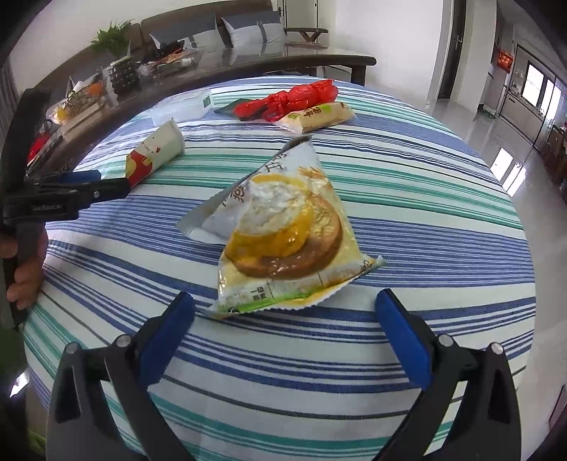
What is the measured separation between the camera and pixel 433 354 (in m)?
0.057

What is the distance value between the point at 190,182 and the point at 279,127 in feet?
0.393

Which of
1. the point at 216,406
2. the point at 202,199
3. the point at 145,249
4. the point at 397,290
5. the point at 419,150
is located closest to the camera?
the point at 216,406

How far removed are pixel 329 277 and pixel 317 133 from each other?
0.600ft

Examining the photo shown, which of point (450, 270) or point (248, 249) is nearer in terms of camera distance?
point (248, 249)

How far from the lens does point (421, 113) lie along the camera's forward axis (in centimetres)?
29.7

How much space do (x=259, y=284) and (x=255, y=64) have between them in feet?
1.890

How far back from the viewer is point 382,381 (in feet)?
0.274

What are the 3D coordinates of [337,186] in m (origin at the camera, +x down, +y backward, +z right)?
(-0.039, -0.166, 0.042)

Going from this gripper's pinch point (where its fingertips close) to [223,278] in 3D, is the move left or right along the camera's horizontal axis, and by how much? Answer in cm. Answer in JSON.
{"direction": "left", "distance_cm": 2.8}

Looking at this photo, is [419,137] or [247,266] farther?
[419,137]

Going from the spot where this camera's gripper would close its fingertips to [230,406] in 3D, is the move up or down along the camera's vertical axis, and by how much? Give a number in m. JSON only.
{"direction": "down", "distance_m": 0.046}

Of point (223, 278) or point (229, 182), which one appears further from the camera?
point (229, 182)

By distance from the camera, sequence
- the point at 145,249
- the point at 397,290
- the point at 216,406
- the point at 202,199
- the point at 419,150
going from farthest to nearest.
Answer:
the point at 419,150 > the point at 202,199 > the point at 145,249 > the point at 397,290 > the point at 216,406

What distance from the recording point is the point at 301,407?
0.079 meters

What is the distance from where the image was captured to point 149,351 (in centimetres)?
6.2

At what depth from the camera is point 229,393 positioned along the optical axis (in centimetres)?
8.3

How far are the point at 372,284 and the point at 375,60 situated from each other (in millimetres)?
903

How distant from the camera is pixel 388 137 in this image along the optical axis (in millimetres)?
222

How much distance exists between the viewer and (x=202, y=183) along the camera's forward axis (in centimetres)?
17.3

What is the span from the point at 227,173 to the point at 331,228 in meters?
0.120

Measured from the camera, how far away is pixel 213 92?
13.49 inches

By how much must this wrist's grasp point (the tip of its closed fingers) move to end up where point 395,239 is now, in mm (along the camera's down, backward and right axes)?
(-34, -5, 74)

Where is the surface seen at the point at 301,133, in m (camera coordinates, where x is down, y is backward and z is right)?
(-0.110, -0.218, 0.019)

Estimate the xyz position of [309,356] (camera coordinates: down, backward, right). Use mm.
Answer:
(59, -95, 13)

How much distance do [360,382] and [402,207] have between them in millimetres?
129

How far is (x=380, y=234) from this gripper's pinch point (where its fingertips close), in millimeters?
75
